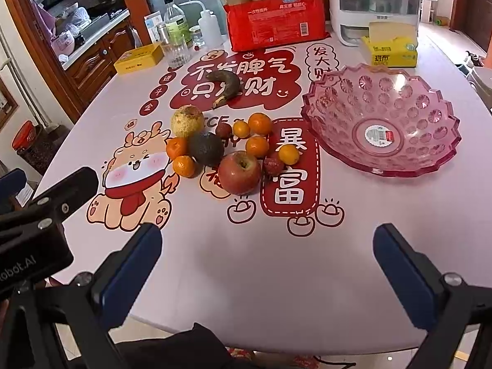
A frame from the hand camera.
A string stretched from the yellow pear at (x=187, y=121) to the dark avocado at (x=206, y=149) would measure 0.087 m.
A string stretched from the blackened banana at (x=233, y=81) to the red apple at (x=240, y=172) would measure 0.282 m.
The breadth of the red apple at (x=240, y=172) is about 0.068 m.
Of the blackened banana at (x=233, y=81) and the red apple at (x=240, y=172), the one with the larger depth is the blackened banana.
